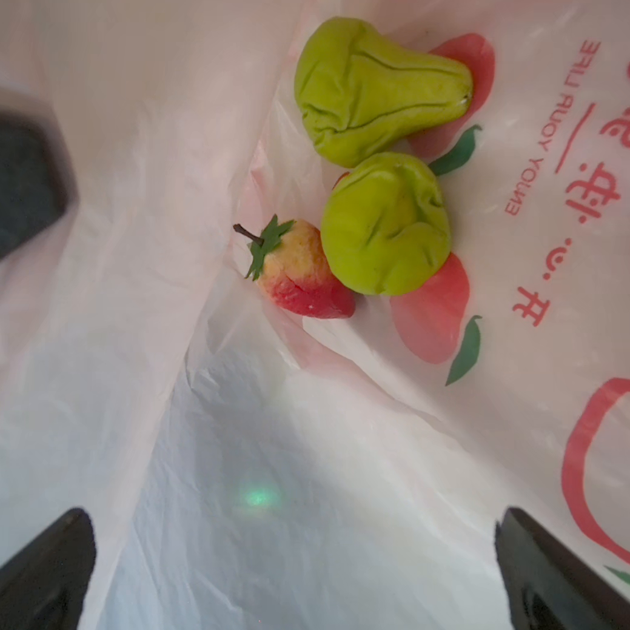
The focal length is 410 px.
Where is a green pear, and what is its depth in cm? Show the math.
Position in the image: (376, 92)
Edge pixels: (297, 69), (430, 127)
Size in the image = √((430 - 297)² + (127 - 69)²) = 145 px
Actual size ≈ 7.1 cm
Depth = focal length × actual size / size in the image = 410 × 7.1 / 145 = 20.1 cm
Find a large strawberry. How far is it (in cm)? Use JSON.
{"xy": [291, 274], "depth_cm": 22.8}
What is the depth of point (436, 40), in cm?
20.3
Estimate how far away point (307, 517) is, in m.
0.298
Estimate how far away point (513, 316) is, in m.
0.187
